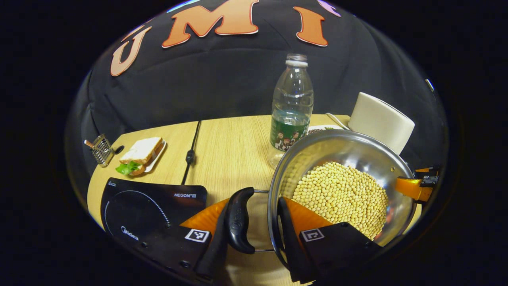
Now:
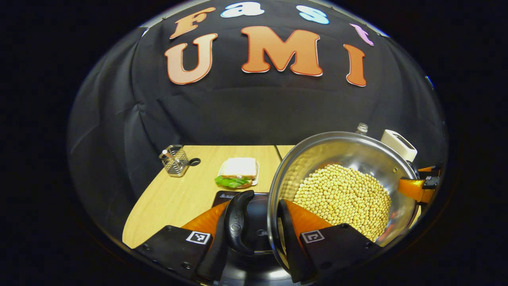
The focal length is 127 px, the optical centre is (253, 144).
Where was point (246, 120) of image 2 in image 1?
[167, 98]
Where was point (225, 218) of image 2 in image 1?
on the gripper
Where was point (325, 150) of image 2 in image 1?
moved
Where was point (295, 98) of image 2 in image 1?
[218, 61]
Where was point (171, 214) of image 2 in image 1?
out of view
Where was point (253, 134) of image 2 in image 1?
[176, 113]
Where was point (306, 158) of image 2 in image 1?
moved
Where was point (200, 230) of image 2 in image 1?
on the gripper
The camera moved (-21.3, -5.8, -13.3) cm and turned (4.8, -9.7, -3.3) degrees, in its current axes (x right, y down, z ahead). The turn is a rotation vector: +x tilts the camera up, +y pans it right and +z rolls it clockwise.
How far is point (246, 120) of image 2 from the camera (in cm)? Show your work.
Same point in image 1: (167, 98)
Lens distortion: too large to triangulate
Depth by eye ≈ 56.5 cm
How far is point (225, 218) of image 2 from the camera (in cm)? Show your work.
Same point in image 1: it moves with the camera, so can't triangulate
Depth by eye ≈ 8.9 cm
